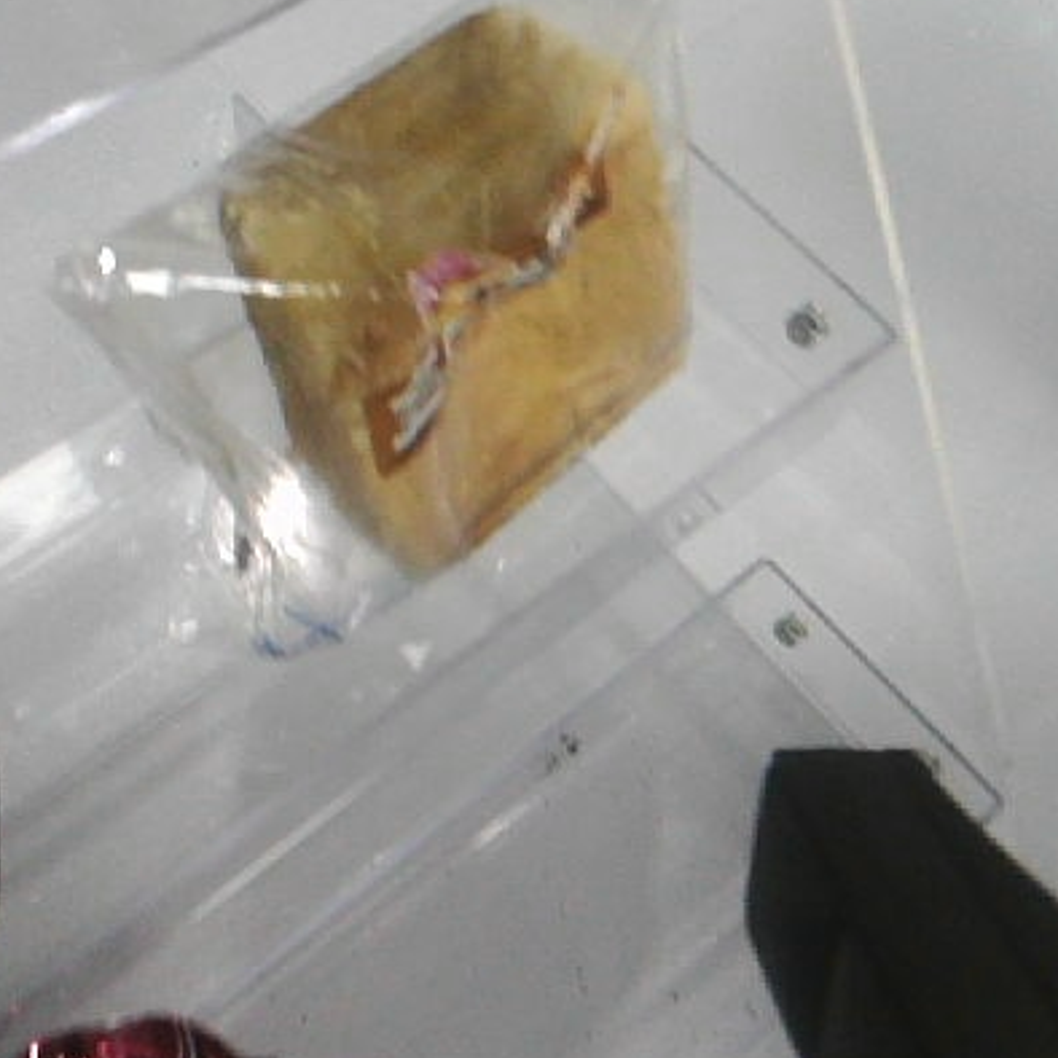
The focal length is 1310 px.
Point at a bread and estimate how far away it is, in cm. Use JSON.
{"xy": [457, 245], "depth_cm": 19.3}
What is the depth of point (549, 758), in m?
0.347
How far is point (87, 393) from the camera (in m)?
0.393
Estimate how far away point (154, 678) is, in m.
0.353
